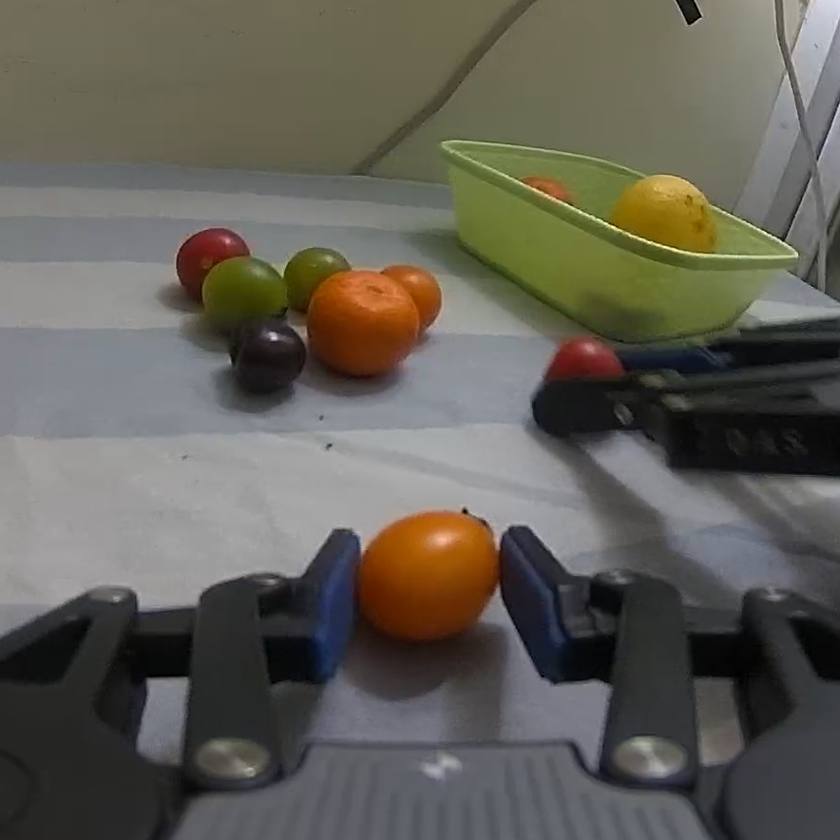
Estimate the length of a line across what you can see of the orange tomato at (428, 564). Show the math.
True size ~ 2.8 cm
Edge pixels: (428, 512), (428, 640)
Size in the image = 640 - 512 = 128 px
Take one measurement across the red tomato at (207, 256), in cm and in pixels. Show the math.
True size ~ 2.8 cm
Edge pixels: (180, 282), (233, 233)
Size in the image = sqrt((233 - 180)**2 + (282 - 233)**2) = 72 px
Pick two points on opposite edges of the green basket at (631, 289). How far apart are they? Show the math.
True size ~ 17.9 cm
Edge pixels: (449, 176), (744, 310)
Size in the image = sqrt((744 - 449)**2 + (310 - 176)**2) = 324 px
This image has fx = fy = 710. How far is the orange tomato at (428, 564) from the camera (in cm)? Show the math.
Distance from the camera = focal length * true size / size in the image = 710 * 2.8 / 128 = 15.5 cm
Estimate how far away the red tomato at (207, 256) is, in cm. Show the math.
Distance from the camera = focal length * true size / size in the image = 710 * 2.8 / 72 = 27.6 cm
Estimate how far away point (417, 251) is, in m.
0.382
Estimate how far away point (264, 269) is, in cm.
24.9
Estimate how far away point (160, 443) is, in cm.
19.6
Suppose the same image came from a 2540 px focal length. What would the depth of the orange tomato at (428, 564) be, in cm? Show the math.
Distance from the camera = focal length * true size / size in the image = 2540 * 2.8 / 128 = 55.6 cm
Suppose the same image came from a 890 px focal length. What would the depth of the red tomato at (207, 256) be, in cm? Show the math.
Distance from the camera = focal length * true size / size in the image = 890 * 2.8 / 72 = 34.6 cm
